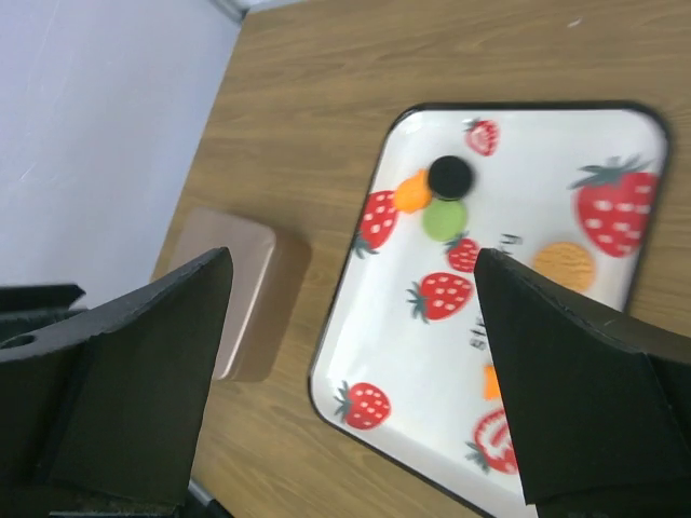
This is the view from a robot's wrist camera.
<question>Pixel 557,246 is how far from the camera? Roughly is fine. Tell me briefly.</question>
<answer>Estimated at 37 centimeters.</answer>
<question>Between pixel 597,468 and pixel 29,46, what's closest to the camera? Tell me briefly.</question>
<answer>Pixel 597,468 is closest.</answer>
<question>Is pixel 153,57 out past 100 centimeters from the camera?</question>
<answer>no</answer>
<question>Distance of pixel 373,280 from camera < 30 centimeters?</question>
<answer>no</answer>
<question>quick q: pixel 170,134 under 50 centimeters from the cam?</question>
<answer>no</answer>
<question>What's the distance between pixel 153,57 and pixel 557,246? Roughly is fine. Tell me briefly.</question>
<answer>Roughly 71 centimeters in a straight line.</answer>
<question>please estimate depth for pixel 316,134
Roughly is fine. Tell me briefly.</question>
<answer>61 centimeters, roughly.</answer>
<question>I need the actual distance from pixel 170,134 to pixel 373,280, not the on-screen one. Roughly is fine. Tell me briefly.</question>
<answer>Looks like 53 centimeters.</answer>
